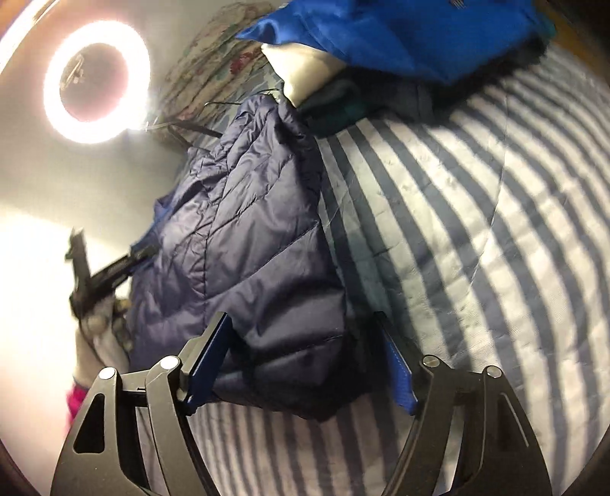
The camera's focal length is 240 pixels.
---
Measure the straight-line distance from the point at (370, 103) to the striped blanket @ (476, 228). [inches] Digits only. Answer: 6.2
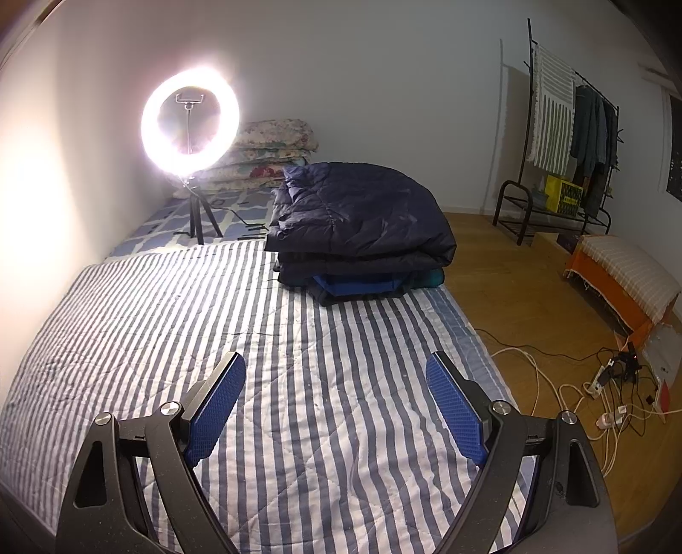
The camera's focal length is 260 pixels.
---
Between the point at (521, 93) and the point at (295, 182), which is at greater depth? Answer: point at (521, 93)
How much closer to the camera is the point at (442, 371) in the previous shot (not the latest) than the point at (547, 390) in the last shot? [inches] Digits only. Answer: 20.5
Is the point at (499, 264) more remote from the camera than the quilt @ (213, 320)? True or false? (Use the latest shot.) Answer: True.
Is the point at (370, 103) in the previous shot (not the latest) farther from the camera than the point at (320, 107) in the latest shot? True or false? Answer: False.
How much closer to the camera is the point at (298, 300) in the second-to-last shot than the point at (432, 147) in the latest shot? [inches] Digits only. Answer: 53.2
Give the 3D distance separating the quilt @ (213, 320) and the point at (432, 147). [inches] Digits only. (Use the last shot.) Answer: 64.2
